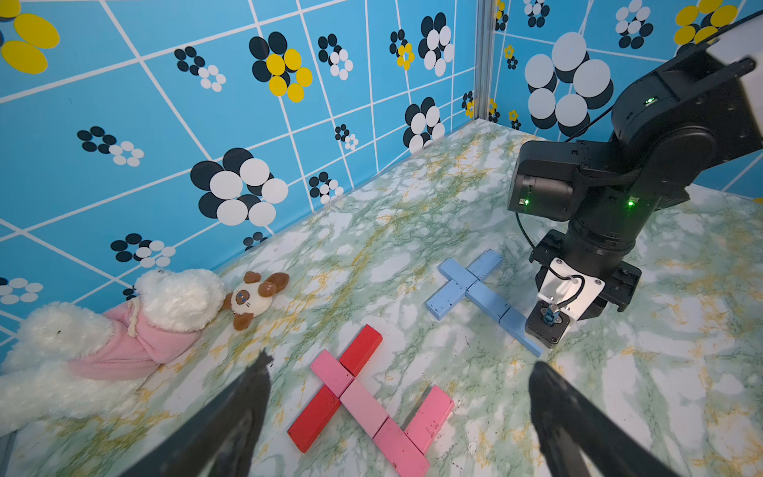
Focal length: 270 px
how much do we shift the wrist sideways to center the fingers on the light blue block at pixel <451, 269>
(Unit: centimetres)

right 9.8

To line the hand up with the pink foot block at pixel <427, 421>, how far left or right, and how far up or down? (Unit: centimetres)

right 3.9; down 24.4

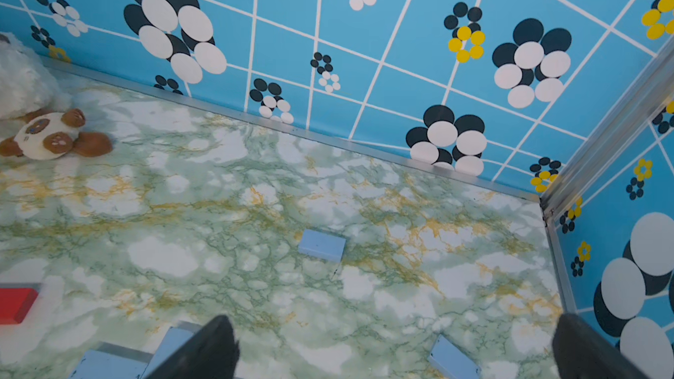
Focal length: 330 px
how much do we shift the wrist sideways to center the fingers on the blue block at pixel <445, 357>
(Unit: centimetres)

right 7.0

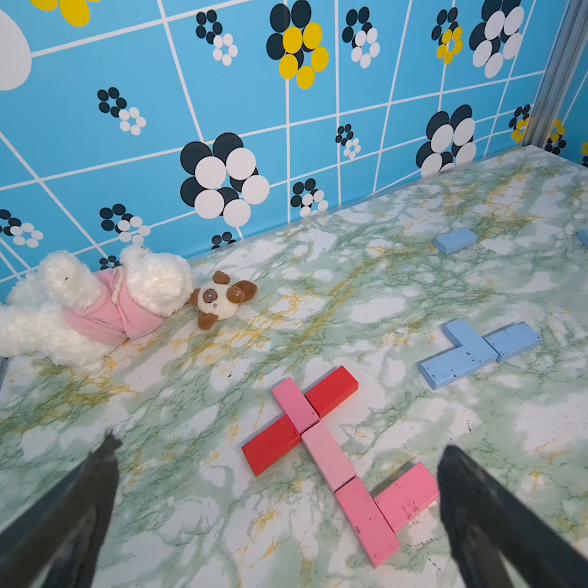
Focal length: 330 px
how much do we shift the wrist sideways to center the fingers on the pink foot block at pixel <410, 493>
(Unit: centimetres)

right 13.3

